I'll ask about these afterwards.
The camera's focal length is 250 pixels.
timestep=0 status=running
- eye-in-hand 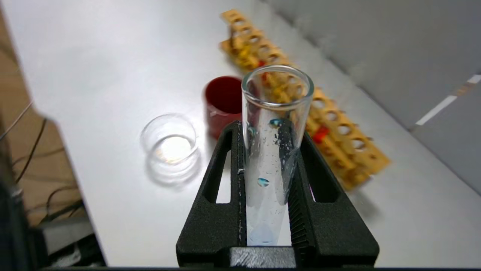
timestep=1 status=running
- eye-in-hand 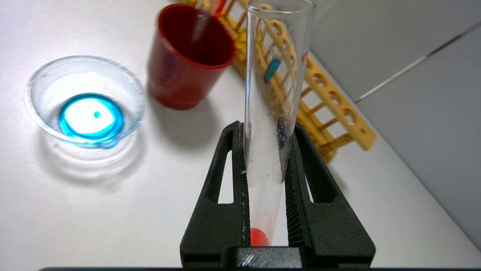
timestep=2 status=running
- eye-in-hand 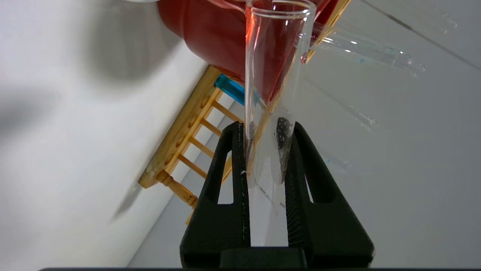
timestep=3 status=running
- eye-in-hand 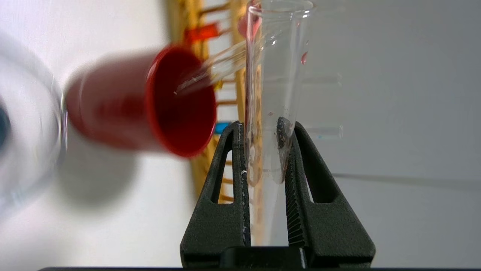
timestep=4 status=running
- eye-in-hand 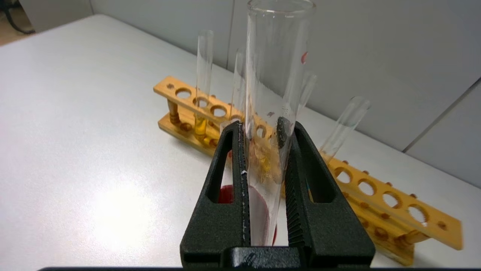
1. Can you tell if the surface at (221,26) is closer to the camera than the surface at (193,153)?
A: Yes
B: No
B
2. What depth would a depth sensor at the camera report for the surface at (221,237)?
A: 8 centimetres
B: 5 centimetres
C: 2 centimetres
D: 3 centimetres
A
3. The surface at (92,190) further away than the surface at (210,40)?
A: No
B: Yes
B
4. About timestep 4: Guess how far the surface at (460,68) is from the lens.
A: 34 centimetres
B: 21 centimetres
A
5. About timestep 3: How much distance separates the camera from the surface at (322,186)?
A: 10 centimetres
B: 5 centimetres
A
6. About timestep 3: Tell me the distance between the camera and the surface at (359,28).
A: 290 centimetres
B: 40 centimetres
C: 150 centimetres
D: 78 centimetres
B
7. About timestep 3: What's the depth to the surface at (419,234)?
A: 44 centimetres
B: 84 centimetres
A
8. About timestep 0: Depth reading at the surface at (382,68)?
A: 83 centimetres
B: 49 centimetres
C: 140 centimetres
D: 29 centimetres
B
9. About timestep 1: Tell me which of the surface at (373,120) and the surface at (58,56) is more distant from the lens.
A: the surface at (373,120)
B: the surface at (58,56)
A
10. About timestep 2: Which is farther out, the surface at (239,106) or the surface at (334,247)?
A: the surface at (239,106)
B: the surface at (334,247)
A
